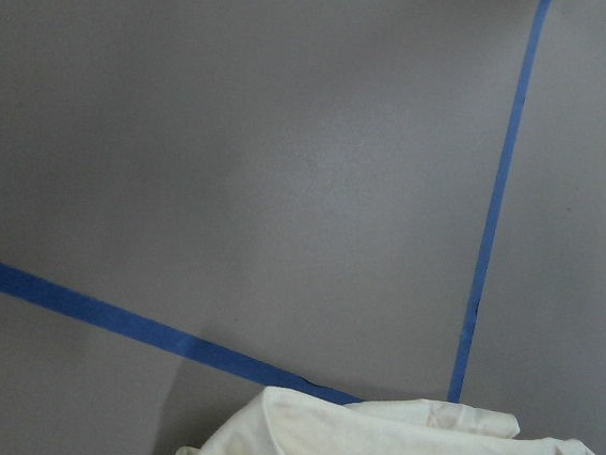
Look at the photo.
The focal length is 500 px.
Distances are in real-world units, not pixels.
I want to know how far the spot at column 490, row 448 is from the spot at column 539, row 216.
6.6in or so.
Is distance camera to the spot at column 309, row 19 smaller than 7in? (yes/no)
No.
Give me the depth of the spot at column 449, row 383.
Roughly 11.5in from the viewpoint.
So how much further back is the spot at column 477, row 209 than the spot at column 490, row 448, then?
It's 1.8in farther away.
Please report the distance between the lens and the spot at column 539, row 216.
About 13.9in from the camera.
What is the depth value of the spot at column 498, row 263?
Looks like 12.9in.
